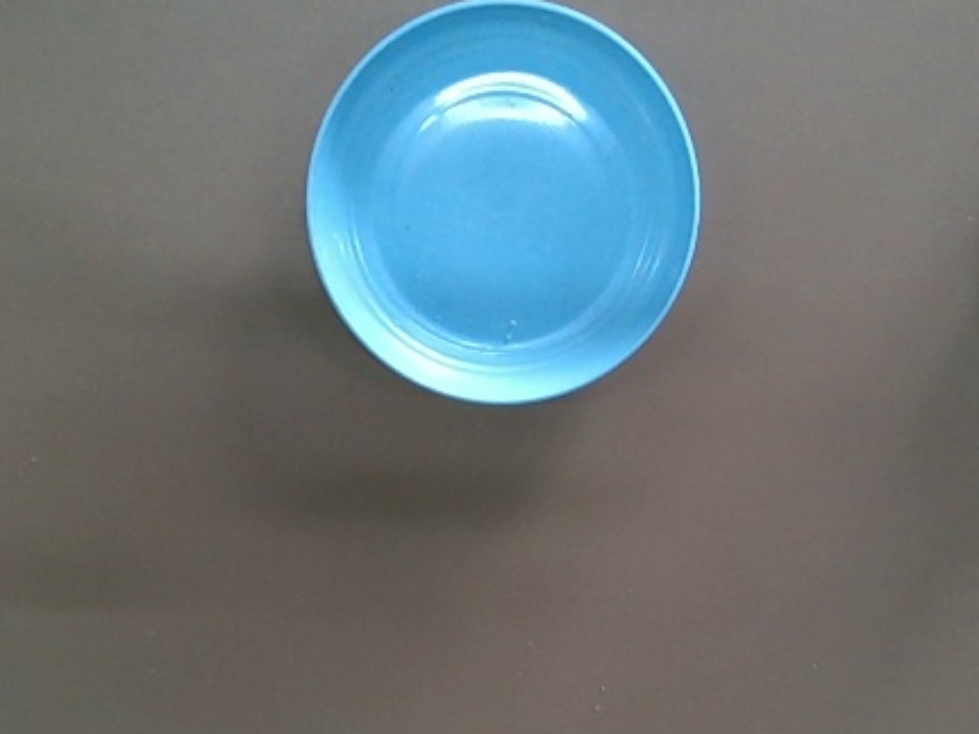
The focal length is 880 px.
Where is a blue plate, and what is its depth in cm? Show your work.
Location: (503, 207)
Edges: (307, 199), (698, 199)
Size in pixels = 698 − 307 = 391 px
Actual size ≈ 19.8 cm
Depth = focal length × actual size / size in pixels = 880 × 19.8 / 391 = 44.6 cm
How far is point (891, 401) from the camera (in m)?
0.524
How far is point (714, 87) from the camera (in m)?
0.453
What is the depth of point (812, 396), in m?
0.519
